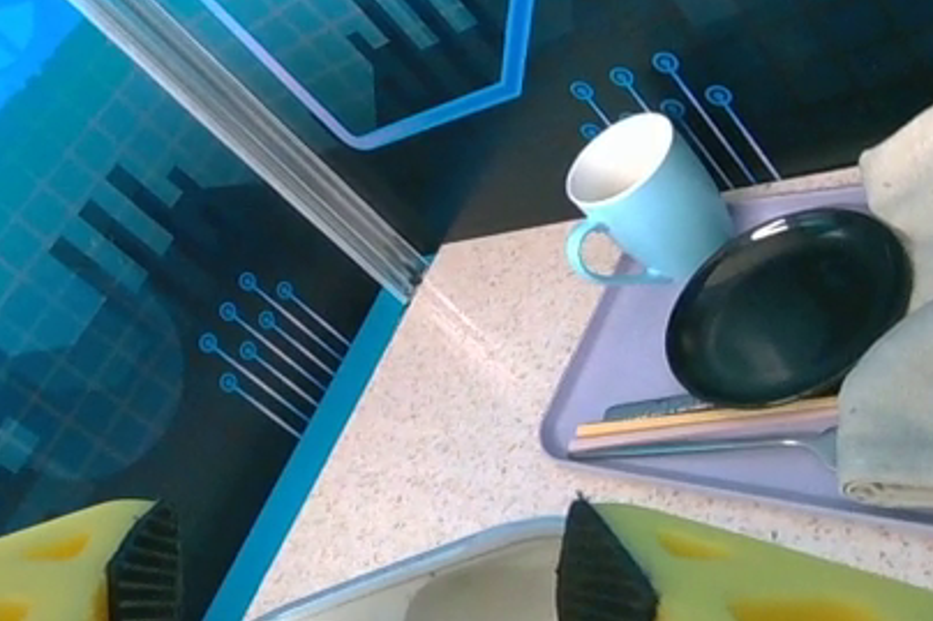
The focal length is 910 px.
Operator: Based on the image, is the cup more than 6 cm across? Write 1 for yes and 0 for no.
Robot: 1
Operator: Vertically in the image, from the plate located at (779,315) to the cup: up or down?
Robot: up
